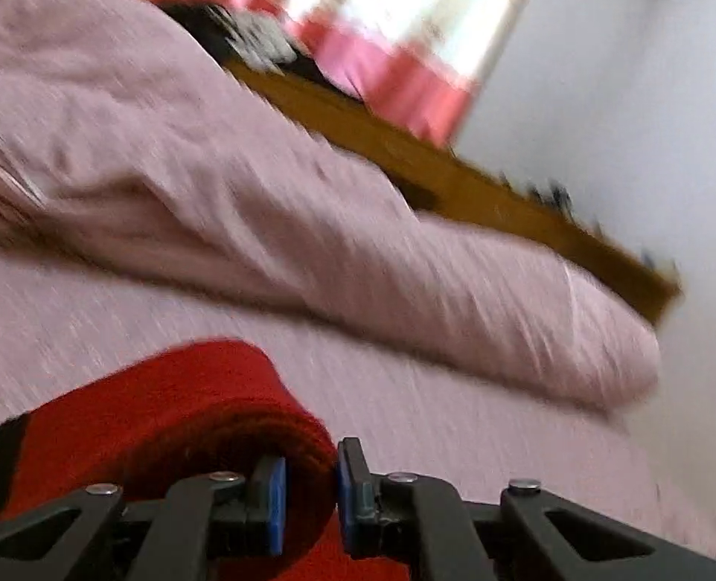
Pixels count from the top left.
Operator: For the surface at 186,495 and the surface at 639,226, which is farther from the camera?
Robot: surface at 639,226
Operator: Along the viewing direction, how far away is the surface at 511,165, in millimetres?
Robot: 2892
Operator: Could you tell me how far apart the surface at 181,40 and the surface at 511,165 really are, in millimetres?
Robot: 2165
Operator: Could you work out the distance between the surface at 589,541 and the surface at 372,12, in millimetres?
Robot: 2768
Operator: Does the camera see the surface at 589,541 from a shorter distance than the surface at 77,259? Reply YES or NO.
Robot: YES
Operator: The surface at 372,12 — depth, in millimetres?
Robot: 2473
